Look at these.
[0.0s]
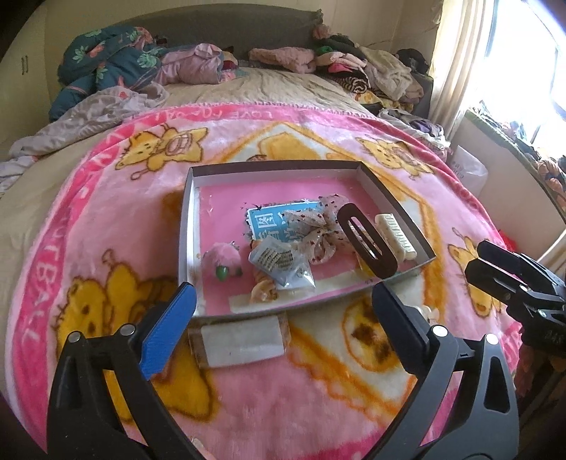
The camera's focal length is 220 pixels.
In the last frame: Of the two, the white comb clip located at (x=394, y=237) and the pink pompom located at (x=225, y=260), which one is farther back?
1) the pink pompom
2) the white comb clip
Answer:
2
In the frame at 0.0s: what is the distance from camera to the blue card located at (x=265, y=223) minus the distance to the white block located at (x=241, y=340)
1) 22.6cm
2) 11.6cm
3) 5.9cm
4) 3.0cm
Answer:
2
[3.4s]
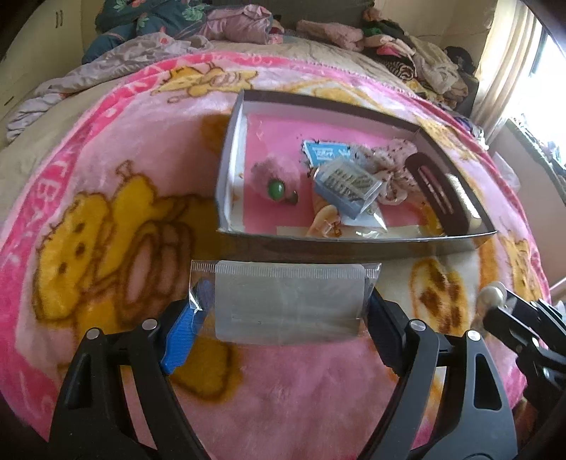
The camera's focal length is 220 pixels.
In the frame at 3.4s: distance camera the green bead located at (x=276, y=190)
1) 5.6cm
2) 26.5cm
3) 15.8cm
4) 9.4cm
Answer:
3
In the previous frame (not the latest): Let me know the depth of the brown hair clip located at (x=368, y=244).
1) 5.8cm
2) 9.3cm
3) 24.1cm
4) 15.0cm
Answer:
3
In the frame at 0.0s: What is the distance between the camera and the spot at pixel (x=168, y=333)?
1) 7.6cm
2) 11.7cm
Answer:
1
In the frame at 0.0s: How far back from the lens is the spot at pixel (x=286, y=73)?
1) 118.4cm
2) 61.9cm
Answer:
1
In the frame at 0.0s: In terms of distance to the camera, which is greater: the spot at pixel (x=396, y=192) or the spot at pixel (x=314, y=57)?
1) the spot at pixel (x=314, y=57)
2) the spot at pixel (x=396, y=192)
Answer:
1
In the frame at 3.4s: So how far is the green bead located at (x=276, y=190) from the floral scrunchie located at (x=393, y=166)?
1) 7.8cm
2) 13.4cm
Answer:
2
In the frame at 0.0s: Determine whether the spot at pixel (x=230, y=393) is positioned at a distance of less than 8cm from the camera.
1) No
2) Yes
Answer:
1
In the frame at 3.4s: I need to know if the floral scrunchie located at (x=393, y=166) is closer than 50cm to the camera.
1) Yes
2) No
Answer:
1
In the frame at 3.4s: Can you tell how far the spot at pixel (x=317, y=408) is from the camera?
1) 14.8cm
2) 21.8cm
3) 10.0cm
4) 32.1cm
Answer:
3
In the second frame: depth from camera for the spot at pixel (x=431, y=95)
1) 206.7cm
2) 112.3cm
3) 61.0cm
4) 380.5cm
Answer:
2
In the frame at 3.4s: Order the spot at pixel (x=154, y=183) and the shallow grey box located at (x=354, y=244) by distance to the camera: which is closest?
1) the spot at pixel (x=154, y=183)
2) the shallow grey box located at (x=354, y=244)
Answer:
2
